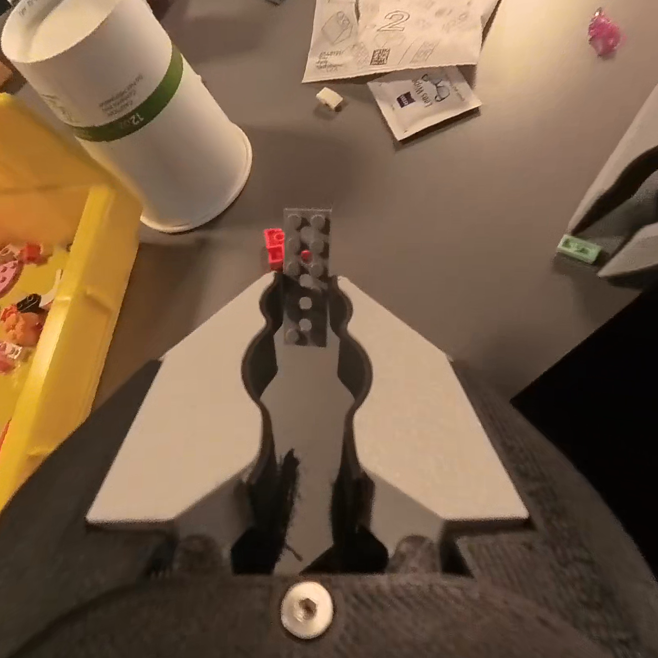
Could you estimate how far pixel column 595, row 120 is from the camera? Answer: About 223 mm.
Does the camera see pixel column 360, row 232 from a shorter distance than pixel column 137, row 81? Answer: No.
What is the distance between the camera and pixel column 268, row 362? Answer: About 106 mm.
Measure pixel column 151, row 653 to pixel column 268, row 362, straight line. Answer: About 65 mm.
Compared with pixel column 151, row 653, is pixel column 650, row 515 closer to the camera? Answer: No.
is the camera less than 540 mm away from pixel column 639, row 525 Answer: Yes.
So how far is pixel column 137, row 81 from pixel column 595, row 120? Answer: About 227 mm.
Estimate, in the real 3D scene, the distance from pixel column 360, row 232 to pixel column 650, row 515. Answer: About 206 mm.
